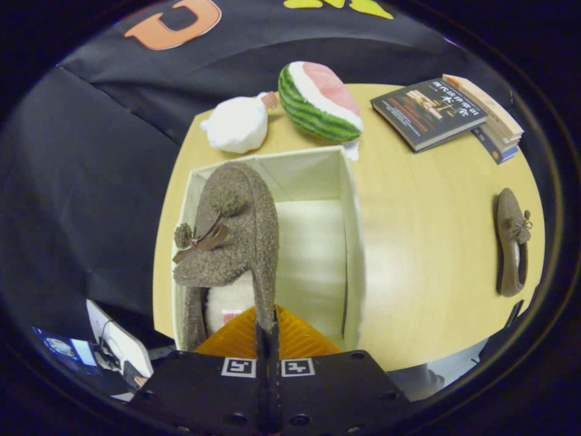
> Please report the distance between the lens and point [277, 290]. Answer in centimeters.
~29.4 cm.
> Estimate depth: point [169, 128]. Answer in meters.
~0.682 m.
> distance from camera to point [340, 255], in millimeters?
~290 mm.
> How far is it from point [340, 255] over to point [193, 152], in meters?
~0.518 m.
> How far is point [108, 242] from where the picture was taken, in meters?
~0.555 m.
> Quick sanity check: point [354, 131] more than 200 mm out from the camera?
Yes.
